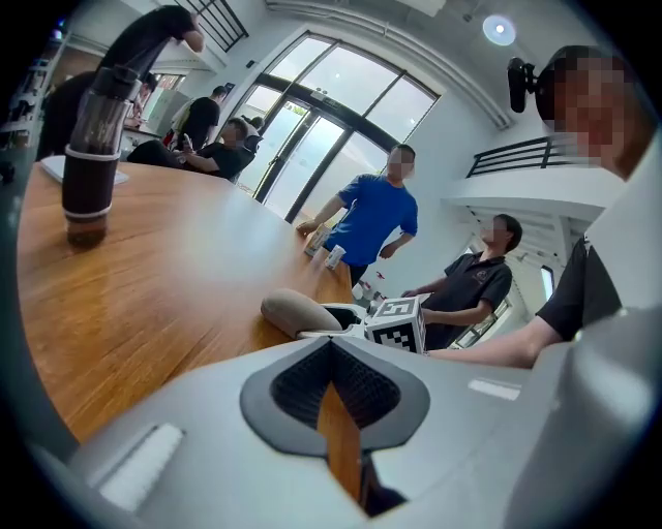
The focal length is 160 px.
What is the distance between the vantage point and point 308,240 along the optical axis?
0.843 metres

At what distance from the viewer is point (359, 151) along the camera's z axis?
258.6cm

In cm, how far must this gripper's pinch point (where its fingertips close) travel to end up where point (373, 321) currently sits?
8.6

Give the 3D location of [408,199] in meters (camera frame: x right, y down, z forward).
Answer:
(0.517, -0.416, 0.951)

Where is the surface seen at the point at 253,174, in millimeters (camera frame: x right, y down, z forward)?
(-1631, -1852, 2851)

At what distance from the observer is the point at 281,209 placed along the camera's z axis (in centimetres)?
308.0

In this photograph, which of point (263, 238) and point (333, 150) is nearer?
point (263, 238)

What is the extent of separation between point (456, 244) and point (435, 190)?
1.114 meters

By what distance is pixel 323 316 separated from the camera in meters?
0.257

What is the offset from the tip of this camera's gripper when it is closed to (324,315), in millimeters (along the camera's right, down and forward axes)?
(-20, 40, 149)

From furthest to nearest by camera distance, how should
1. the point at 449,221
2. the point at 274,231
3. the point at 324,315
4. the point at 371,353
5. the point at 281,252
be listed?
1. the point at 449,221
2. the point at 274,231
3. the point at 281,252
4. the point at 324,315
5. the point at 371,353

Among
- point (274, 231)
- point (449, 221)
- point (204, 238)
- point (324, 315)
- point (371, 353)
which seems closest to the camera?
point (371, 353)

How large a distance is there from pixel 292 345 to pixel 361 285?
296.3 cm

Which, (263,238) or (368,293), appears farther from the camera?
(368,293)

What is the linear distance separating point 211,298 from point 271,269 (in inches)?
7.68

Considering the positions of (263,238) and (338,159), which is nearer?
(263,238)

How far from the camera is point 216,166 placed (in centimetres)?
99.3

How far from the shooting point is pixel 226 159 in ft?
3.435

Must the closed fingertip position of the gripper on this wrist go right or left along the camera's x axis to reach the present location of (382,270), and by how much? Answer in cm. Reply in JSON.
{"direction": "right", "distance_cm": 94.9}

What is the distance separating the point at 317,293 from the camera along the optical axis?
44.5 centimetres

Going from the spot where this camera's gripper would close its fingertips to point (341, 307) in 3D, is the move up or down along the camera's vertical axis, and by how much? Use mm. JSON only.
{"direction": "down", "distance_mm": 37}

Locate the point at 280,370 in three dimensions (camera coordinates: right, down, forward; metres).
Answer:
(-0.023, 0.051, 0.062)

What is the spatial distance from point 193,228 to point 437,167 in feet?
11.014

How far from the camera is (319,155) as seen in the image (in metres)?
2.693

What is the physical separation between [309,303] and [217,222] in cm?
39.5

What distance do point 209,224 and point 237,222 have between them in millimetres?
125

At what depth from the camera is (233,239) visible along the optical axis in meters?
0.400
